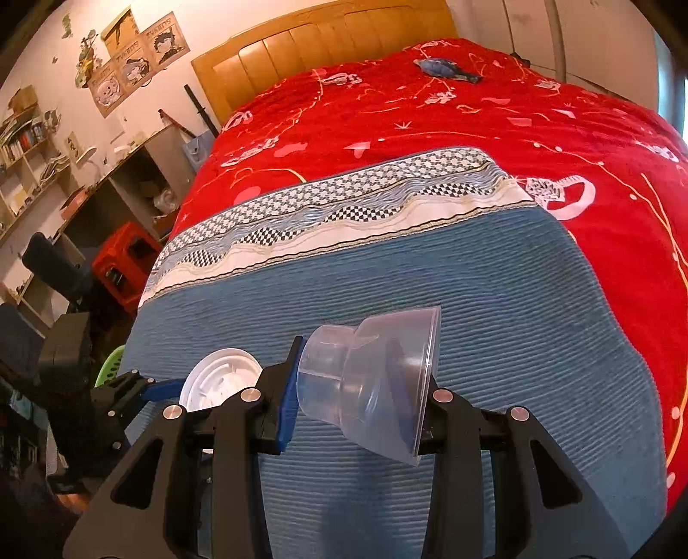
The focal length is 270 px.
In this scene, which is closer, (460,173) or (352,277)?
(352,277)

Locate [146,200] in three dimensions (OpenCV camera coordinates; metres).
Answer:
(-1.340, -0.520, 1.349)

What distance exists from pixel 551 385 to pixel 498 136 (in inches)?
16.65

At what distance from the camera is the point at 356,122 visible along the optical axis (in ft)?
1.791

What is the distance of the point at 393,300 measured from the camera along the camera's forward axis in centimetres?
21.8

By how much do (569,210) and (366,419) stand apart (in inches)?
12.77

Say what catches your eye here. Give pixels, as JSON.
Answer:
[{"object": "clear plastic cup", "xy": [370, 379]}]

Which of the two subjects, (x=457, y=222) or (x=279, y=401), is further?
(x=457, y=222)

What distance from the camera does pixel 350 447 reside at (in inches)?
5.81

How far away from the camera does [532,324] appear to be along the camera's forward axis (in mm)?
163

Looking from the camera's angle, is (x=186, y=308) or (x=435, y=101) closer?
(x=186, y=308)

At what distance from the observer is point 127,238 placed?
39.43 inches

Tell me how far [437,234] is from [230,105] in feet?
5.514

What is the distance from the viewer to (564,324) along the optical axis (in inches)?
5.94

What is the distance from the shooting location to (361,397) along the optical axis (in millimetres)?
82

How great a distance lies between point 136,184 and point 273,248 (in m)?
1.707

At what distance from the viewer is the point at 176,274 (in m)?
0.354

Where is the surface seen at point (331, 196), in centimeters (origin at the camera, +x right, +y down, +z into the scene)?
(-2.0, -11.5, 36.1)
